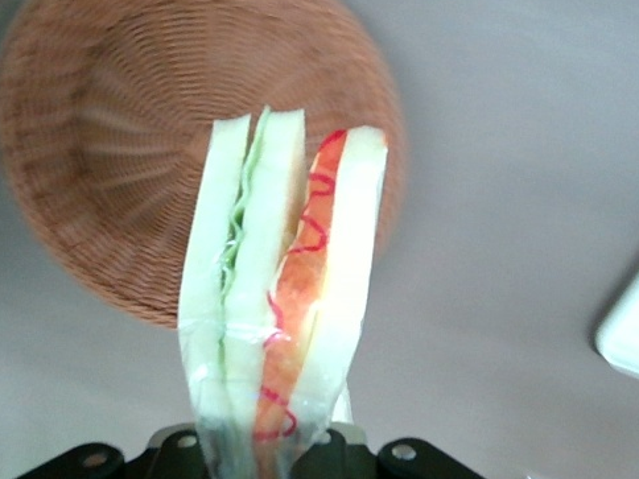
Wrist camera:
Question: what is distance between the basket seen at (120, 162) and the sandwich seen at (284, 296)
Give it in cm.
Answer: About 34.1 cm, straight-line.

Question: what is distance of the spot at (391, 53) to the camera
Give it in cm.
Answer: Maybe 37.8 cm.

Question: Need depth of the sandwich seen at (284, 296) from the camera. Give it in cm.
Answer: Roughly 11.8 cm from the viewpoint.

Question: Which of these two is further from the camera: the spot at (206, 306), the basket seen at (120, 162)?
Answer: The basket seen at (120, 162) lies farther out.

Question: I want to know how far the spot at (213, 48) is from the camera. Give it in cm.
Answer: Depth: 37.6 cm.

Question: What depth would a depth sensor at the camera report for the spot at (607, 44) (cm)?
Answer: About 36.4 cm.

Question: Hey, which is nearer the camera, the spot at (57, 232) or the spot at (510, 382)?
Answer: The spot at (57, 232).

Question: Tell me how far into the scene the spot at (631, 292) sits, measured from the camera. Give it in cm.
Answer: 44.3 cm, roughly.

